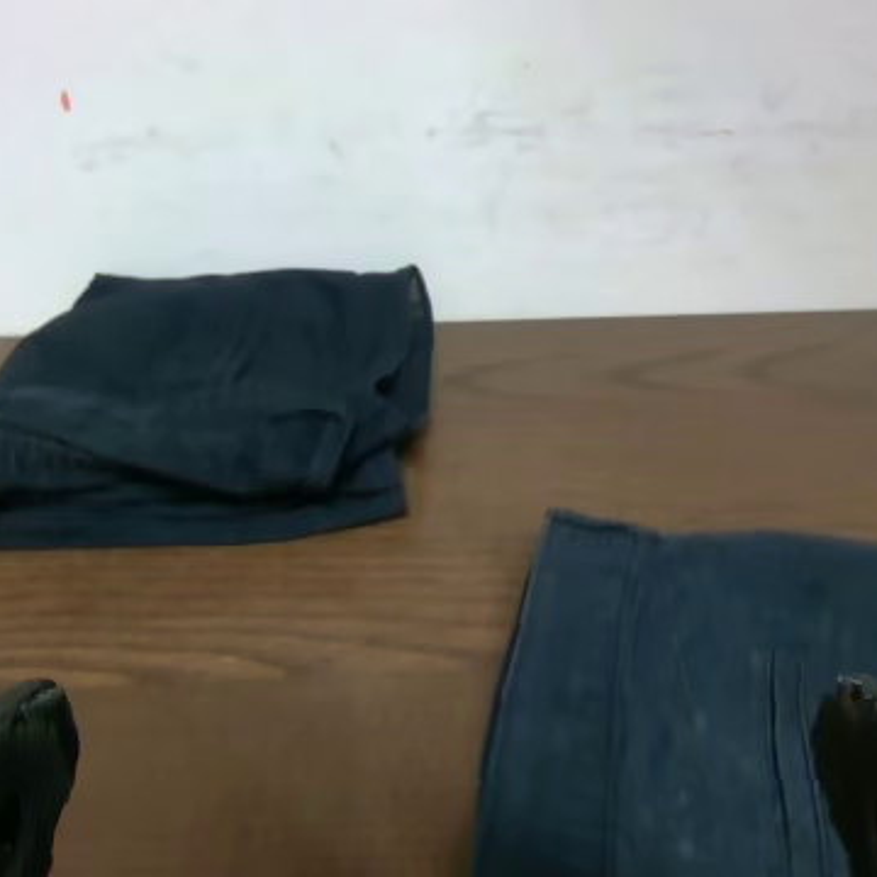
Q: If you had to point to where the navy garment at pixel [690, 637] isn't, would you point left or right of centre?
A: left
Q: If the navy garment at pixel [690, 637] had to be moved to sit on the centre marker, should it go right or left?
A: left
